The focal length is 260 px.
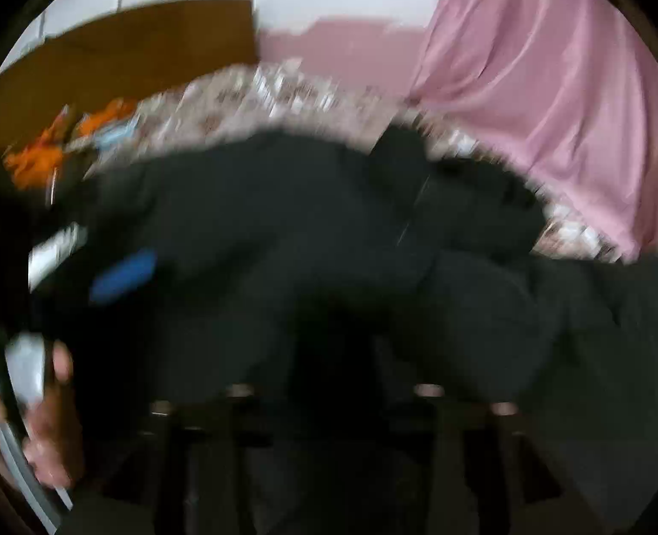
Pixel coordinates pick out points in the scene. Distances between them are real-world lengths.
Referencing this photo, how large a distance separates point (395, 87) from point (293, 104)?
1.387 ft

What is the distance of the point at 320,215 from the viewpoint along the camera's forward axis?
249 millimetres

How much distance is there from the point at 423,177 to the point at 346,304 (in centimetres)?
19.8

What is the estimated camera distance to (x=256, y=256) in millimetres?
207

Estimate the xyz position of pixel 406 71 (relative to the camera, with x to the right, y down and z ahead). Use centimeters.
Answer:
(29.3, -74.5, 75.8)

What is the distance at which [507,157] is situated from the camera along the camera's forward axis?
617 mm

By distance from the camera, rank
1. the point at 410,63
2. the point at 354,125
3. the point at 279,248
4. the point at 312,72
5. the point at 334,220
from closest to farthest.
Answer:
the point at 279,248, the point at 334,220, the point at 354,125, the point at 410,63, the point at 312,72

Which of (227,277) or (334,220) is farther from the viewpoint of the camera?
(334,220)

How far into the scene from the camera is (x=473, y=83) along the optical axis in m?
0.63

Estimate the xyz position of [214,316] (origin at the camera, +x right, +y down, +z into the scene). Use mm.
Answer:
(-81, 34, 171)

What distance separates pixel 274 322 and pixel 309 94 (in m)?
0.84

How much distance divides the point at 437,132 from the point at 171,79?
1001 mm

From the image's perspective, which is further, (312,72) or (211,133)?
(312,72)

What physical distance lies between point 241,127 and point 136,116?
0.42 m

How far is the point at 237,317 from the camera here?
17.3 centimetres

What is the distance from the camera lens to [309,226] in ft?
0.78

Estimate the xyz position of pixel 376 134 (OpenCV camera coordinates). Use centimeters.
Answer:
(9.8, -28.0, 49.4)

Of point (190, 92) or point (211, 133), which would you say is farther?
point (190, 92)

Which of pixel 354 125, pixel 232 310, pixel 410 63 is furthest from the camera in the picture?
pixel 410 63

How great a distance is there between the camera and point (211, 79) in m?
0.82

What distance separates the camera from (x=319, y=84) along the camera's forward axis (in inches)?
30.50

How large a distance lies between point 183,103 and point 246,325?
99.2 centimetres

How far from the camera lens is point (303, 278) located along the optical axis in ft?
0.66
